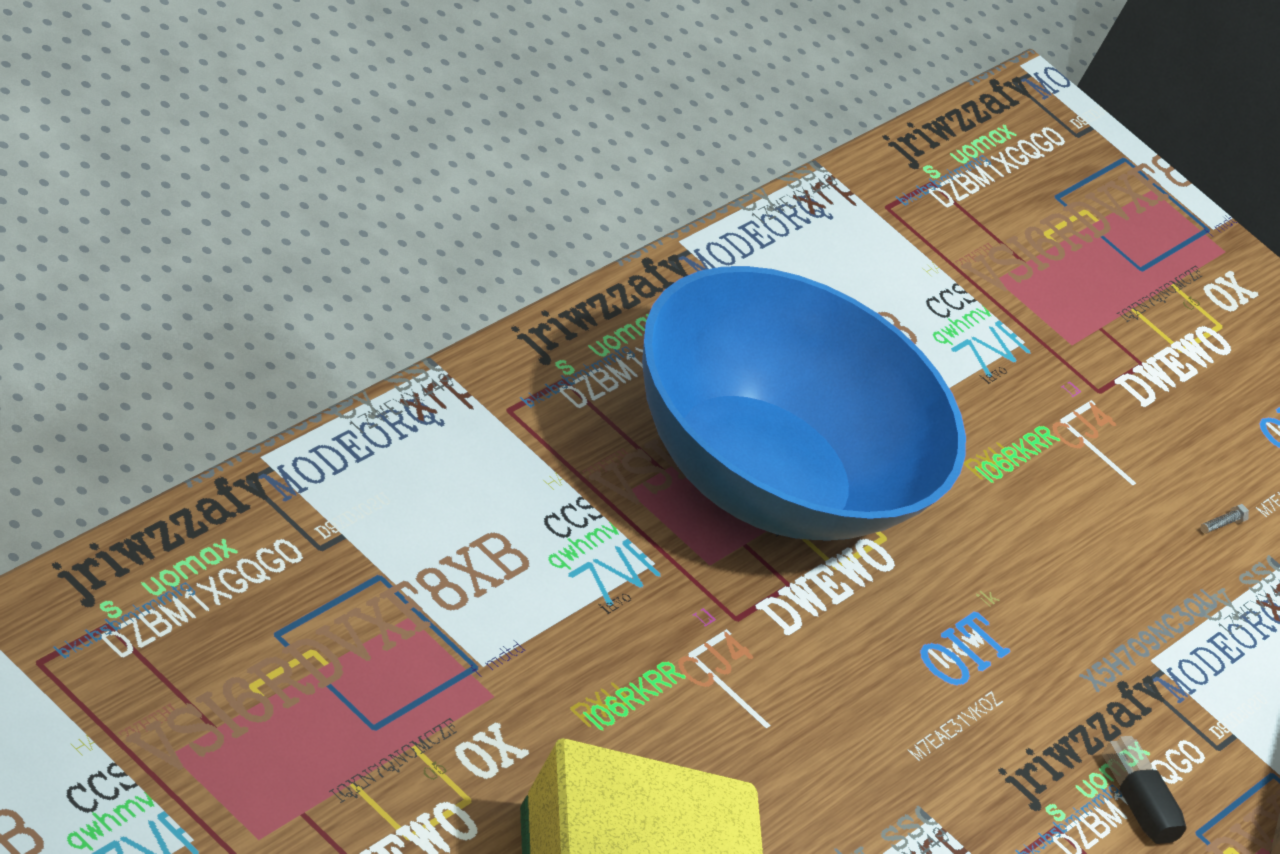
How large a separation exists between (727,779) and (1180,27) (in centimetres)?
153.9

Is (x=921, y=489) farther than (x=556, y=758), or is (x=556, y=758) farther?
(x=921, y=489)

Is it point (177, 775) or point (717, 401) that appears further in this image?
point (717, 401)

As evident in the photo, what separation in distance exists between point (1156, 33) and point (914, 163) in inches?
45.95

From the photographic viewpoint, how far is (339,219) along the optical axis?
261.5 cm

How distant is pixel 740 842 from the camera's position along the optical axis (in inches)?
55.88

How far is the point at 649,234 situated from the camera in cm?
271.8

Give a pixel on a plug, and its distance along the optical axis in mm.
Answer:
(1145,791), 1547 mm

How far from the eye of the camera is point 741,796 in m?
1.434

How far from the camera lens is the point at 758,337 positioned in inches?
64.07

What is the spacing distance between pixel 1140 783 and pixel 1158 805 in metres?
0.010

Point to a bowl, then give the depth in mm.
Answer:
[797, 404], 1630 mm

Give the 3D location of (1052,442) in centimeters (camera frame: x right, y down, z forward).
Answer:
(15.2, 0.6, 168.4)

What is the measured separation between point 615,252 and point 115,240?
0.321m

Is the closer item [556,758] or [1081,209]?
[556,758]

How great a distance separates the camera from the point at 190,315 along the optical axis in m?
2.507

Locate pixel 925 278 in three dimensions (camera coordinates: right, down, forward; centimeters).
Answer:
(10.8, -5.6, 172.5)

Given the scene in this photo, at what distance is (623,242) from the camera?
2.702 m

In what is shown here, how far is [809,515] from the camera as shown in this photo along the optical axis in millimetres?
1540
